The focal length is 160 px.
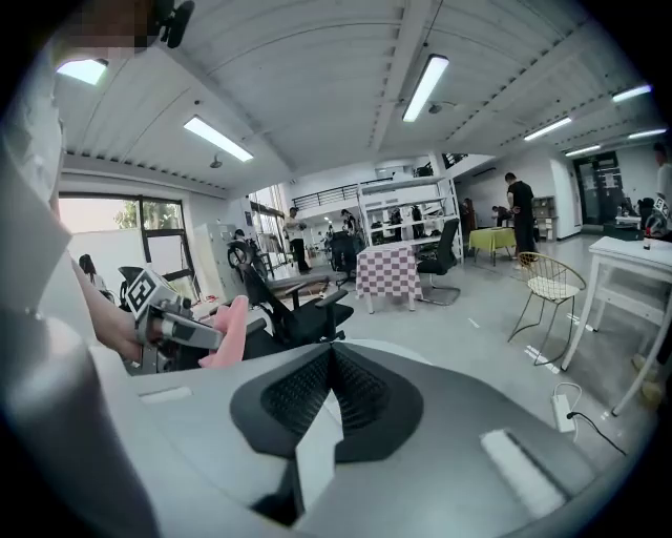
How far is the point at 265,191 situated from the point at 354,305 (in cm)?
457.7

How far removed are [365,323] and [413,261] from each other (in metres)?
0.838

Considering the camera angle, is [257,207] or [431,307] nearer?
[431,307]

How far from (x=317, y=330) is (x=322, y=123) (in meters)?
3.041

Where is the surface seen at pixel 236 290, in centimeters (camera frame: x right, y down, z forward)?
(-200.8, 47.8, 296.3)

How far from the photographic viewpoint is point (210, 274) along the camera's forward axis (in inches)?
101.85

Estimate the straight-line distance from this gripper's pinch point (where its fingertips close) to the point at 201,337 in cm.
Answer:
18.2

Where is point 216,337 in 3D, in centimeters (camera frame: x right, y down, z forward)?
(-15.8, 9.5, 17.5)

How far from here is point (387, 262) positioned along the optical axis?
1.626 meters

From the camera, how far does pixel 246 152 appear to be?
6.319ft

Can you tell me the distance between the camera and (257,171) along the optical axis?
3.147 metres

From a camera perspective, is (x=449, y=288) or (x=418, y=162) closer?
(x=449, y=288)

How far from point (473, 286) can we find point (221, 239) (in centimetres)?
437.4

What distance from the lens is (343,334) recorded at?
1489mm

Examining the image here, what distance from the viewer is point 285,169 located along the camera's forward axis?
3375mm

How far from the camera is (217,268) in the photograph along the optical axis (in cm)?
258.8

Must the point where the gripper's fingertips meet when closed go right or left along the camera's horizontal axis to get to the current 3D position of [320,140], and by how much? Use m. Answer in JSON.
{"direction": "left", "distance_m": 0.251}

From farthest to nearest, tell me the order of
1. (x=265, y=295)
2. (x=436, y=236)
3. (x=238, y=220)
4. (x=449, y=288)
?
(x=238, y=220) > (x=436, y=236) > (x=449, y=288) > (x=265, y=295)

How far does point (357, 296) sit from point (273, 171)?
353.4 centimetres

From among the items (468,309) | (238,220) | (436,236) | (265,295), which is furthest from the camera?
(238,220)

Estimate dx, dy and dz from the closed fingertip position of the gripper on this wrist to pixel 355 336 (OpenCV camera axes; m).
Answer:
(0.220, 0.639, 1.393)

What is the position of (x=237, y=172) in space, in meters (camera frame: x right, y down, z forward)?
(-2.152, -2.118, 2.923)

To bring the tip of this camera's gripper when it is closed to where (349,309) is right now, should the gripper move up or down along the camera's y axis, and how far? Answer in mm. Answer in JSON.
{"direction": "down", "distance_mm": 260}

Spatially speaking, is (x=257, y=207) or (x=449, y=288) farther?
(x=257, y=207)

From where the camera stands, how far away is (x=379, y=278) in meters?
1.698

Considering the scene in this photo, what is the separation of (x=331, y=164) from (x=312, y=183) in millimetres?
1301

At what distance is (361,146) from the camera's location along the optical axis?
9.957 feet
